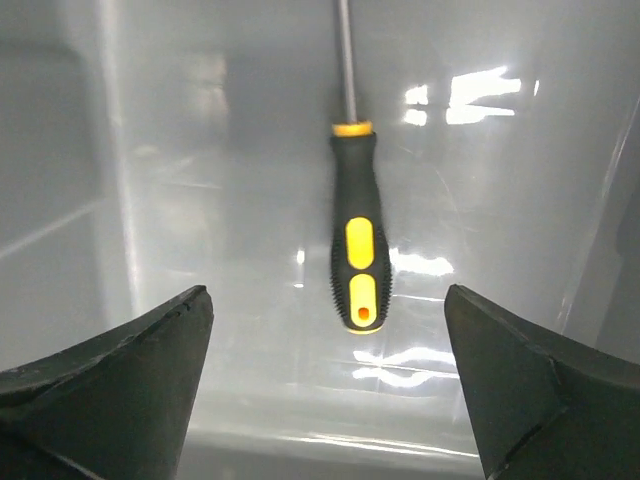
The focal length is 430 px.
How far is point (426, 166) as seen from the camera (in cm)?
20.9

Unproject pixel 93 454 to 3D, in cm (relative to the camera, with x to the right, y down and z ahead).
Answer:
(-4.1, 3.9, 7.8)

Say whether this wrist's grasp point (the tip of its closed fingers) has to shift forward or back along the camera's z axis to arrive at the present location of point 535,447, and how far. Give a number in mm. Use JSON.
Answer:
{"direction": "back", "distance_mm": 64}

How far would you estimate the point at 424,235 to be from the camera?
0.222 meters

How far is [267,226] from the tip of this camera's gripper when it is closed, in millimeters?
89

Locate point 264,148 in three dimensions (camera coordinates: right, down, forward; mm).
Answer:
(-27, -45, 214)

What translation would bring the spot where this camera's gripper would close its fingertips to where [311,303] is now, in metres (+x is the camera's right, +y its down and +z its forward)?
(-0.008, 0.017, 0.094)

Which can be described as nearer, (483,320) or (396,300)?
(483,320)

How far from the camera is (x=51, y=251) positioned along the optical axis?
0.188 meters

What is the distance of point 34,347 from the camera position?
182mm

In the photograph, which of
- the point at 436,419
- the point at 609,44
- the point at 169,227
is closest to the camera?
the point at 609,44

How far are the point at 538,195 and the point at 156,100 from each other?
7.57 inches

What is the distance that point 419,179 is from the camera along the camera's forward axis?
0.211 m

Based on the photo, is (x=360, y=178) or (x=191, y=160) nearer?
(x=360, y=178)

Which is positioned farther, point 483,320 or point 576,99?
point 576,99

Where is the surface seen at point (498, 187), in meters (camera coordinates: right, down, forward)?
(0.088, -0.026, 0.209)

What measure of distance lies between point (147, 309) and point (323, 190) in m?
0.126

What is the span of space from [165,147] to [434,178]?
0.135 meters

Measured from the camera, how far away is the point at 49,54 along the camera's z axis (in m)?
0.176

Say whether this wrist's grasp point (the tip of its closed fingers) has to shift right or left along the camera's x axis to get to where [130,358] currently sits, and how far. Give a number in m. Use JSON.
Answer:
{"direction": "left", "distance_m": 0.044}

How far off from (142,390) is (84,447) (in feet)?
0.073

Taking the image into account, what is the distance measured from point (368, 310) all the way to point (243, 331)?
84 millimetres

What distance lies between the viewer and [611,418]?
0.062 m

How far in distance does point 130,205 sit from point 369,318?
0.138 meters

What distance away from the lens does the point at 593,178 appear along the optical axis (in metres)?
0.204

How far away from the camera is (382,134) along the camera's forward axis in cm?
20.5

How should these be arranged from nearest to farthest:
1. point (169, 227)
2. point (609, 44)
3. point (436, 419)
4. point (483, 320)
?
point (483, 320), point (609, 44), point (169, 227), point (436, 419)
